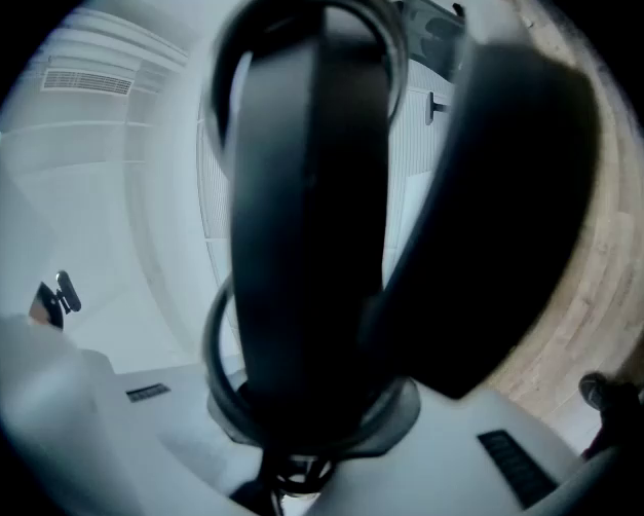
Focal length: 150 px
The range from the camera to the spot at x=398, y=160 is 76.5 cm.
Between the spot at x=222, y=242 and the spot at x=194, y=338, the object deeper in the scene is the spot at x=194, y=338.
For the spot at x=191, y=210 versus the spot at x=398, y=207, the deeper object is the spot at x=191, y=210.
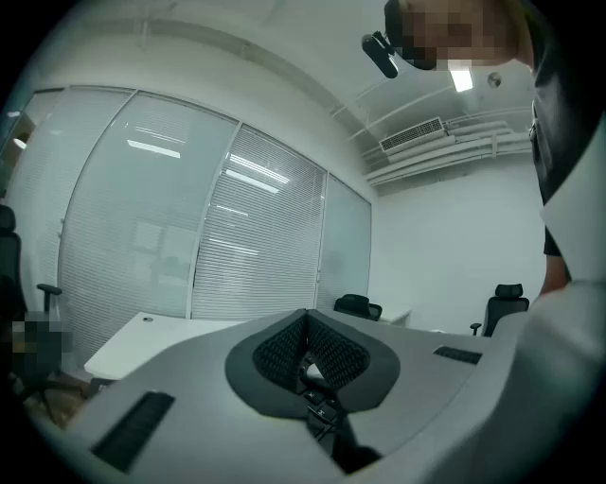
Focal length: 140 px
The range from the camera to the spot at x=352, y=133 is 193.0 cm.
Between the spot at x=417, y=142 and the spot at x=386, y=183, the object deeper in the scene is the spot at x=386, y=183.
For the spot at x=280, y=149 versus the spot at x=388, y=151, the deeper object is the spot at x=388, y=151.
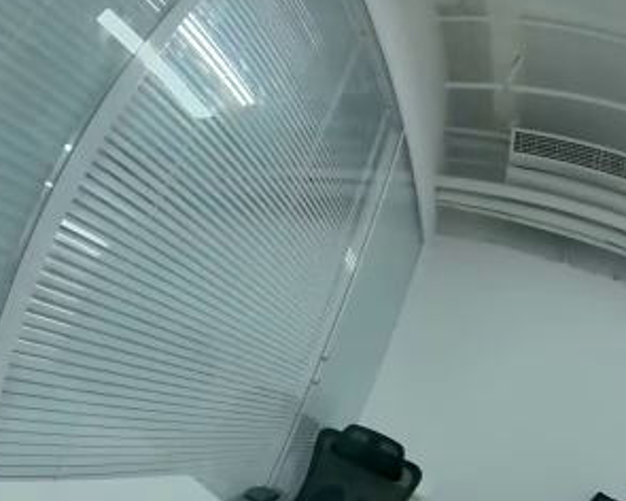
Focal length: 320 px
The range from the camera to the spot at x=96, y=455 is 41.1 cm.
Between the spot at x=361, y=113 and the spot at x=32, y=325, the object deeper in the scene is the spot at x=361, y=113.
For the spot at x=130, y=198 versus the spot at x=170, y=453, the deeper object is the spot at x=170, y=453.
